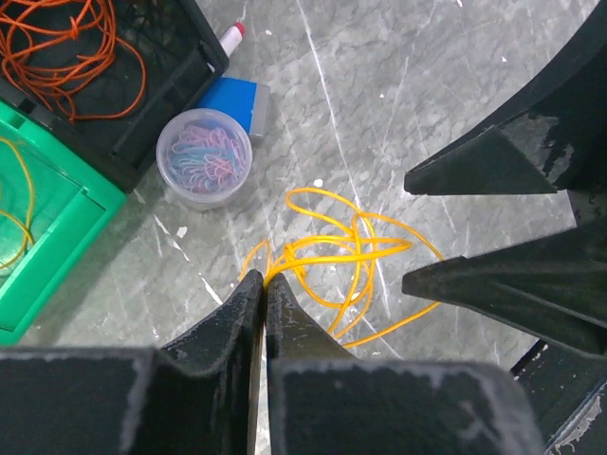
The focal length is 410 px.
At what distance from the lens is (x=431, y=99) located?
0.366 metres

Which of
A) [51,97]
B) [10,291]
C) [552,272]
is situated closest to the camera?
[552,272]

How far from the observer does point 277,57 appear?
0.335m

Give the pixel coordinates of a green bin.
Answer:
(64,204)

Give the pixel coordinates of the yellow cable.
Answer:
[339, 256]

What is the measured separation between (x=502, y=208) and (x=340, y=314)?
6.98 inches

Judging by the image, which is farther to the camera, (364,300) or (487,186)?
(364,300)

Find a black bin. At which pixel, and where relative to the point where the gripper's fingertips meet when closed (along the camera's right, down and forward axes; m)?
(168, 85), offset (-0.076, -0.111, 0.116)

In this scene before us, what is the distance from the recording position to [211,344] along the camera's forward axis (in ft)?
0.264

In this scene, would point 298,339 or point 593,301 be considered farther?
point 593,301

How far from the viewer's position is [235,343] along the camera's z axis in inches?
3.15

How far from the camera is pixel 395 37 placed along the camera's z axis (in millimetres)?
365

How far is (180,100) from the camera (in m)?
0.274

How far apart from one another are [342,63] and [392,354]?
24.3 centimetres

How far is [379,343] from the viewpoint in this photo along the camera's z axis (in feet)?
1.066

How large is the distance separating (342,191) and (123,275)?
178mm

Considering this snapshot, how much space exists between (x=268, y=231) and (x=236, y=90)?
0.353ft

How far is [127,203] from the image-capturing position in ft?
0.953

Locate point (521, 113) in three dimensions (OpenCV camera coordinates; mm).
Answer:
(89, -47, 172)

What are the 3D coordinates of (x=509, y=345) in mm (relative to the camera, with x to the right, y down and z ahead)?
(175, 100, 353)
